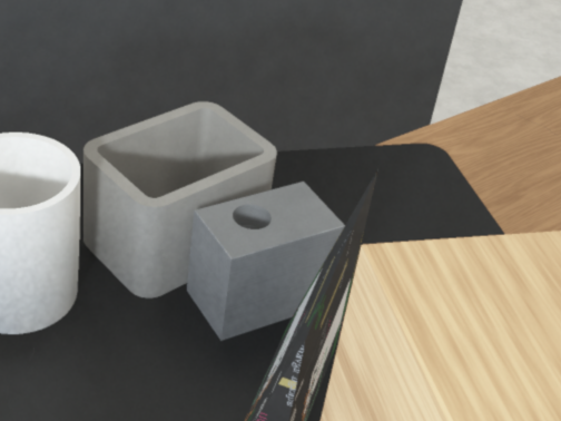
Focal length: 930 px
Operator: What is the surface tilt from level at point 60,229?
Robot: 89 deg
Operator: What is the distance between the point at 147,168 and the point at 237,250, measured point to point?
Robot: 11.6cm
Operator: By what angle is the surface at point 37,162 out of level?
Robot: 90 deg
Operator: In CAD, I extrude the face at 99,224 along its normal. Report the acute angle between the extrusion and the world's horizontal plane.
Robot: 0 deg
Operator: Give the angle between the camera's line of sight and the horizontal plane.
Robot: 38 deg
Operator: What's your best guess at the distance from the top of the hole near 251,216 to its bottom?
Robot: 1.5cm
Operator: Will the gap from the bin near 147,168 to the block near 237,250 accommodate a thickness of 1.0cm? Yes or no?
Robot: no
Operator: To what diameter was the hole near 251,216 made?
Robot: 2.2cm
